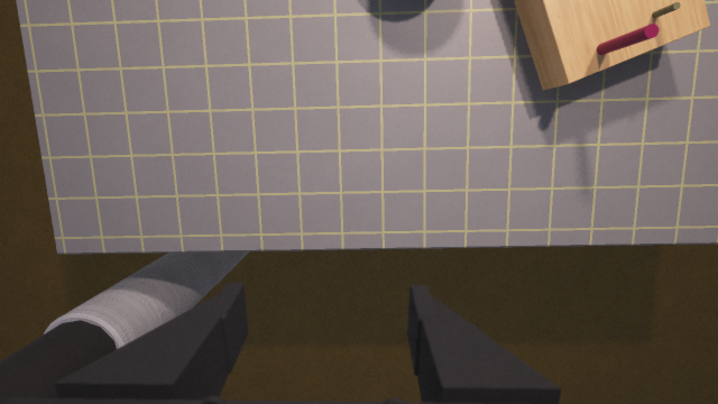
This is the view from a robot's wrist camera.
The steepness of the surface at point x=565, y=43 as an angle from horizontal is 0°.
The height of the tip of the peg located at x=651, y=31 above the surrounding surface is 55 mm.
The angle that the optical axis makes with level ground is 80°.
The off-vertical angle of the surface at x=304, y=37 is 90°.
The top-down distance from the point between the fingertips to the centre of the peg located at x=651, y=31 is 233 mm.
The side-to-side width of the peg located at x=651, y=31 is 9 mm.
